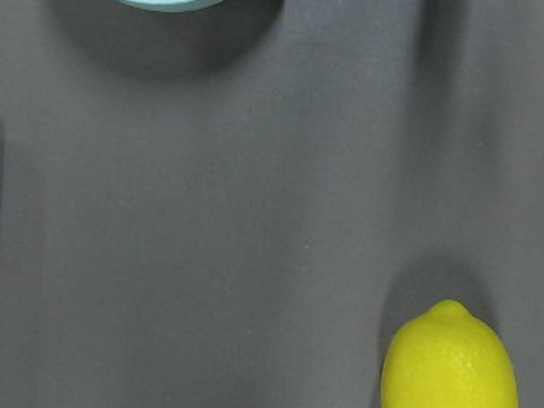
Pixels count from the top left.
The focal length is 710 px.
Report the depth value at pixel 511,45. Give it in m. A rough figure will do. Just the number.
0.38
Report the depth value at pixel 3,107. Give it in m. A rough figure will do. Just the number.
0.40
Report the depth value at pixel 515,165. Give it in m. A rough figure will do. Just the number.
0.38
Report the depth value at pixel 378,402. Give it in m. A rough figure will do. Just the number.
0.37
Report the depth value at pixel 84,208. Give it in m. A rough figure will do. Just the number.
0.39
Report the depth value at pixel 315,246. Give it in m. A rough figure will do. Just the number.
0.38
